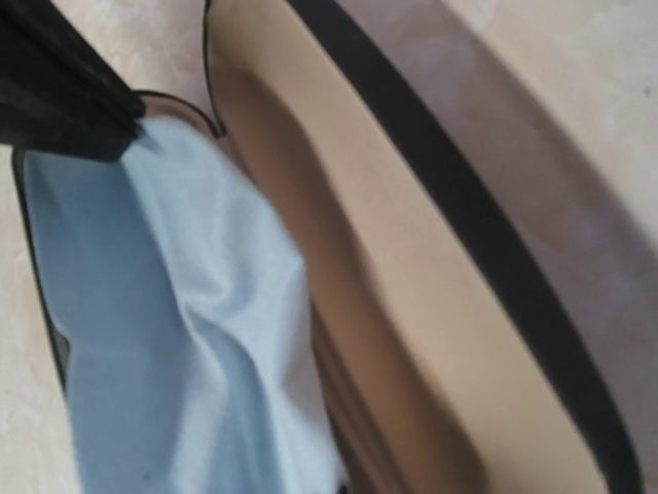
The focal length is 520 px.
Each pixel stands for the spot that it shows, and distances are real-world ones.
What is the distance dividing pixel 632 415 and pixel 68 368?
12.2 centimetres

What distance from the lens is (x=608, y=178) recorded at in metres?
0.115

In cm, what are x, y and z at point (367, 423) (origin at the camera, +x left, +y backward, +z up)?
(-1.0, -11.5, -4.0)

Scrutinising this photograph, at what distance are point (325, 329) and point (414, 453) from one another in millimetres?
35

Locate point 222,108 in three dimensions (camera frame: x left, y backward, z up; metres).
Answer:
(0.030, -0.152, 0.041)

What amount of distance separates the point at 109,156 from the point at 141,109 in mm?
14

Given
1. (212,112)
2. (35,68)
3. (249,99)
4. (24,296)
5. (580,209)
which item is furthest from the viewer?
(24,296)

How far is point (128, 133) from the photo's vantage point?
0.384 feet

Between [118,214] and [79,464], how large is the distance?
61 mm

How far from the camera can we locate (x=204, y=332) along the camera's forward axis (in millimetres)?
119

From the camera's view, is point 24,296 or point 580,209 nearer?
point 580,209

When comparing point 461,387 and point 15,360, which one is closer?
point 461,387

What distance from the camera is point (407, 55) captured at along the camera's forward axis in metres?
0.143

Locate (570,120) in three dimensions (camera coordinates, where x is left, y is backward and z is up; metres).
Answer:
(-0.061, -0.121, 0.031)

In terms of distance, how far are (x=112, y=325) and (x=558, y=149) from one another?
11.4 centimetres

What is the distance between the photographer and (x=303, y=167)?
0.438 feet

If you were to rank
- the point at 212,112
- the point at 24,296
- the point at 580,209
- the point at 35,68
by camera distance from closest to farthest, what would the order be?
1. the point at 35,68
2. the point at 580,209
3. the point at 212,112
4. the point at 24,296

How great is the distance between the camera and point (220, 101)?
152 millimetres

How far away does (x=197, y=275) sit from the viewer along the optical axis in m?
0.122

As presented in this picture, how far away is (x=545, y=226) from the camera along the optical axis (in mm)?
119

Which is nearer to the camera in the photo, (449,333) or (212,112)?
(449,333)

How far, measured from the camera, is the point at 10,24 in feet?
0.298
